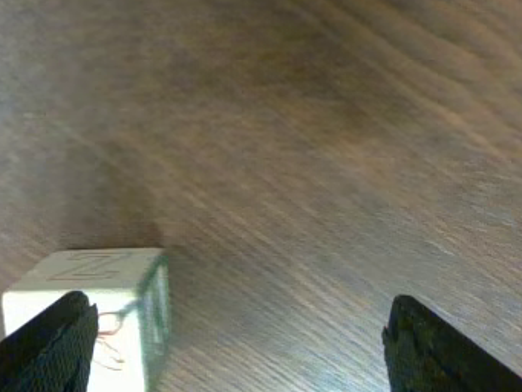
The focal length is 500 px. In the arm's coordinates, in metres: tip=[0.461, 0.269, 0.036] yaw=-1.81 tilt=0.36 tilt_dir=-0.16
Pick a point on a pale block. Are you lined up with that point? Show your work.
Pale block: pixel (121, 274)
Going straight down, the gripper lands at: (242, 251)
Gap right in the image ≈ -0.029 m
Gap up in the image ≈ -0.001 m
Image right, in the arm's axes = (cos(yaw), sin(yaw)) = (cos(-1.81), sin(-1.81)) = (-0.237, -0.972)
Image up, in the arm's axes = (-sin(yaw), cos(yaw)) = (0.972, -0.237)
Move = gap right × image right + gap up × image up = -0.029 × (-0.237, -0.972) + (-0.001) × (0.972, -0.237) = (0.006, 0.028) m
Target = tip + move = (0.461, 0.269) + (0.006, 0.028) = (0.467, 0.297) m
Length of the move = √(0.006² + 0.028²) = 0.029 m
Lined up (within 0.02 m)? 0.029 ≥ 0.02, so no
